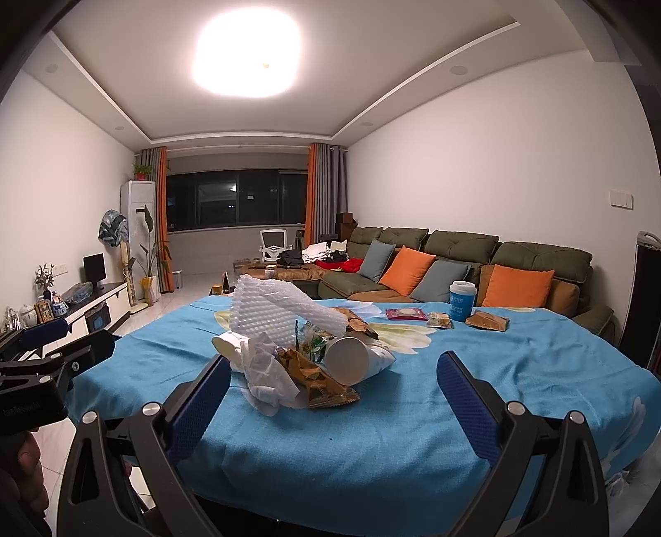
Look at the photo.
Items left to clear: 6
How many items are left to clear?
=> 6 items
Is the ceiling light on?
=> Yes, the ceiling light is on.
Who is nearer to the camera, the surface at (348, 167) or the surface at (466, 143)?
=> surface at (466, 143)
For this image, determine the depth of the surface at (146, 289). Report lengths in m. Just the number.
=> 2.69
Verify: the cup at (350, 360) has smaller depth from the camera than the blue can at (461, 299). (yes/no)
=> Yes
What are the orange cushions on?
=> The orange cushions are on the sofa.
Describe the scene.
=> A living room at night is seen over a surface covered with a blue floral cloth, with a pile of crumpled packaging and wrappers on it. Behind it is a long green and brown sofa with orange and grey-blue cushions, and a dark window with grey and orange curtains is at the far end. Black gripper parts show at the lower edges of the photo.
